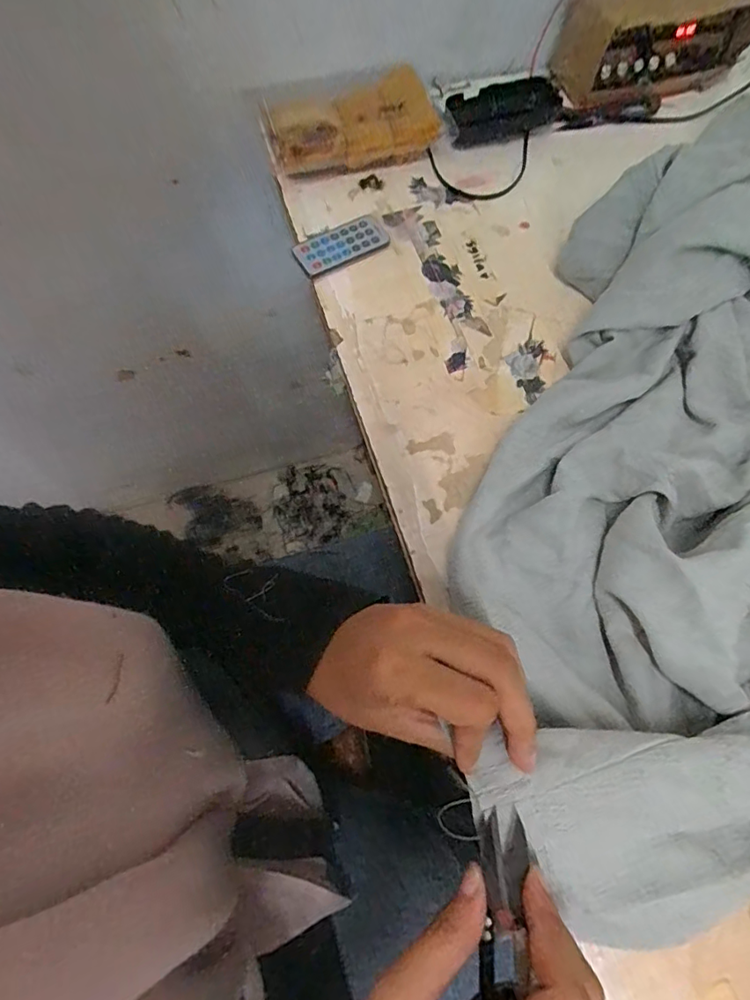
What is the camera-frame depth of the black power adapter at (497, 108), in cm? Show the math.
Edges: (449, 128), (562, 98)
True size across the view ≈ 11.8 cm
Apparent size = sqrt((562 - 449)^2 + (128 - 98)^2) = 117 px
Focal length ≈ 510 px
Depth = focal length * true size / apparent size = 510 * 11.8 / 117 = 51.4 cm
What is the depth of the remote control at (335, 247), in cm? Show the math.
Edges: (298, 263), (384, 227)
True size across the view ≈ 8.4 cm
Apparent size = sqrt((384 - 298)^2 + (263 - 227)^2) = 93 px
Depth = focal length * true size / apparent size = 510 * 8.4 / 93 = 46.1 cm
